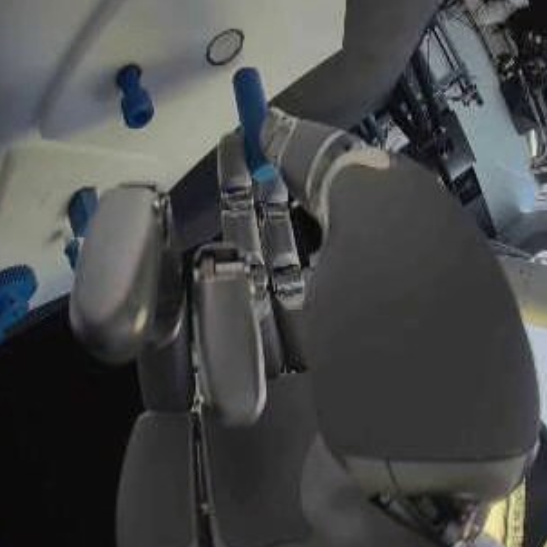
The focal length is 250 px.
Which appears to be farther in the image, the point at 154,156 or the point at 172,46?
the point at 154,156

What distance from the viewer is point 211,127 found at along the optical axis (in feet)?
0.601

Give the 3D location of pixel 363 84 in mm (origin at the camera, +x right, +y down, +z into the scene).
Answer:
(129, -229, 302)

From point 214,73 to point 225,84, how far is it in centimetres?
1.7

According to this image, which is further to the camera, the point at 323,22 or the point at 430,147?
the point at 430,147

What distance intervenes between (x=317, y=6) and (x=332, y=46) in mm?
62

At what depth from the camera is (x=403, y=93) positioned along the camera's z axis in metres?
0.419

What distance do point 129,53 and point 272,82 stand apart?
0.127 m

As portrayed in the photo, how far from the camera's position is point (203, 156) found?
0.229m

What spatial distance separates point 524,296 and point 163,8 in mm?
501

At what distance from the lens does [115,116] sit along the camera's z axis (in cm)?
10.2

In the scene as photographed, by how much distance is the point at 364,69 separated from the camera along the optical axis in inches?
9.95

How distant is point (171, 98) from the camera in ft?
0.392

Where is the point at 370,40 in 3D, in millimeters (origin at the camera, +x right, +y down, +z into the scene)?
(92, -191, 187)

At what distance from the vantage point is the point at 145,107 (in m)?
0.085

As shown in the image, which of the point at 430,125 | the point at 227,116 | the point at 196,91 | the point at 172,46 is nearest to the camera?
the point at 172,46

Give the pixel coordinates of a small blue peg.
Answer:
[250,120]

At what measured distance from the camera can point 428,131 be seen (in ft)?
1.444
